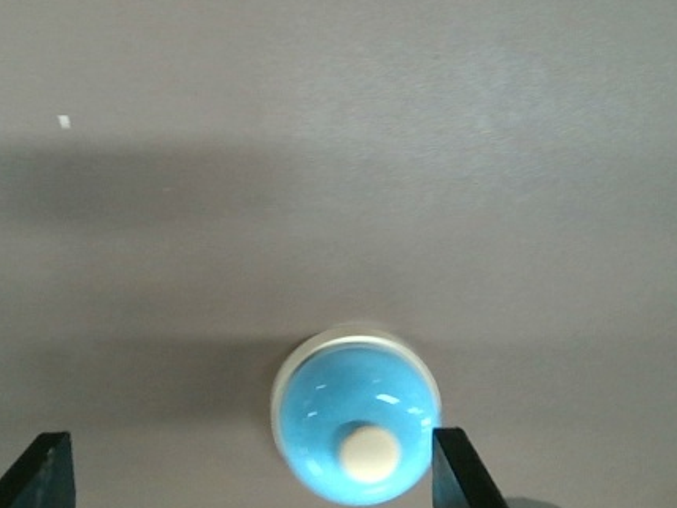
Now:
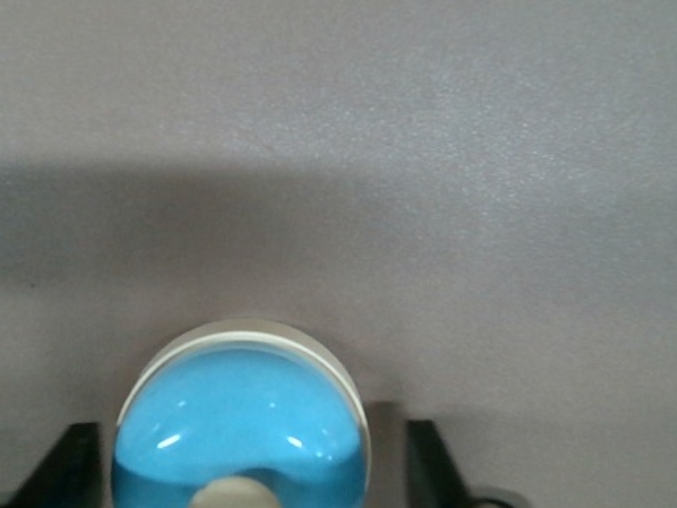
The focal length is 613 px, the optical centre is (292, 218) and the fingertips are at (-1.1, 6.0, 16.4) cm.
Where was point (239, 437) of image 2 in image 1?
[363, 403]
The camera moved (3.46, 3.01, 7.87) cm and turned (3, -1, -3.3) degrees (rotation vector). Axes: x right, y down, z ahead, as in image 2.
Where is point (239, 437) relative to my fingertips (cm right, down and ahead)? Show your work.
In image 1: (363, 403)
Lens distortion: small
With the camera's turn undone = (363, 403) rotated by (-3, 1, 3.3) degrees = (363, 443)
Disparity in x = 363 - 239 = 124 px
Pixels from centre = 363 - 292 = 71 px
Depth = (focal length * move right - pixels from centre * move ahead) / disparity = (613 * 3.46 - 71 * 7.87) / 124 = (2120.98 - 558.77) / 124 = 1562.21 / 124 = 12.6 cm
Right of the camera = (x - centre x) * depth / focal length = (239 - 292) * 12.6 / 613 = -1.1 cm
Down from the camera = (y - centre y) * depth / focal length = (437 - 218) * 12.6 / 613 = 4.5 cm
Offset = (right, down, depth) - fingertips = (-1.1, 4.5, 12.6) - (-1.1, 6.0, 16.4) = (0.0, -1.5, -3.8) cm
Between the fingers? no
